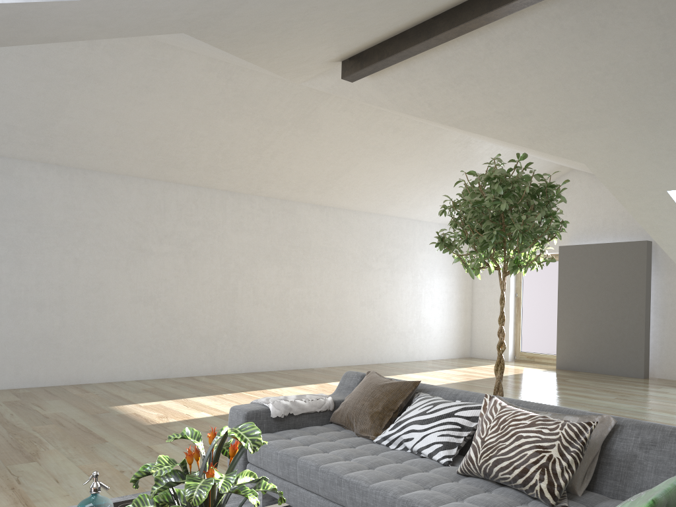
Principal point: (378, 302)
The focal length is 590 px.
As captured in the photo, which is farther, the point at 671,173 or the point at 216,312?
the point at 216,312

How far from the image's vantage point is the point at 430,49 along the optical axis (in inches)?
222

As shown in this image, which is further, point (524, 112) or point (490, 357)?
point (490, 357)

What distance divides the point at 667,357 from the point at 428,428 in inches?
316

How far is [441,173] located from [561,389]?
4085 mm

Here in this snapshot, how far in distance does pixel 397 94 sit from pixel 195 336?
452cm

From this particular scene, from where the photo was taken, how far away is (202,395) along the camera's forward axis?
6.93 meters

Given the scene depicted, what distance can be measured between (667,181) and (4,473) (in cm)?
668

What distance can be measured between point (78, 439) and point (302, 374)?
4532 millimetres

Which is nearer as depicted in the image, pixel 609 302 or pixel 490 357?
pixel 609 302

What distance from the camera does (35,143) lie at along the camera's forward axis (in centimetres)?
686

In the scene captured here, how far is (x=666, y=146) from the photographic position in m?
5.93

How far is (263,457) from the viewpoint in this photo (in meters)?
3.04

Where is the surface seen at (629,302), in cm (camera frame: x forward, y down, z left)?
(967, 0, -414)

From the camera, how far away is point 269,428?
329 centimetres

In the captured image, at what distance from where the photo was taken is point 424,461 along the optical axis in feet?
8.94

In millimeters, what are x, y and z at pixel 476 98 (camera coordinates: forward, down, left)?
(6119, -2131, -1021)

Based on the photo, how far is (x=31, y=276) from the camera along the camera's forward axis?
282 inches

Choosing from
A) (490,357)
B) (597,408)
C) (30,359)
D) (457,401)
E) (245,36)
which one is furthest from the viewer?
(490,357)

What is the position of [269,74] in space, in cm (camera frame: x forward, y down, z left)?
(652, -253, 121)

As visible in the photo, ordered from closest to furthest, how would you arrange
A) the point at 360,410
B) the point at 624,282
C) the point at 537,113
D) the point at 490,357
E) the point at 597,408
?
1. the point at 360,410
2. the point at 537,113
3. the point at 597,408
4. the point at 624,282
5. the point at 490,357

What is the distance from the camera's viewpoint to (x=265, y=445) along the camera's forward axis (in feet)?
9.94

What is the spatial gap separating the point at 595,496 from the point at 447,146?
7465 mm
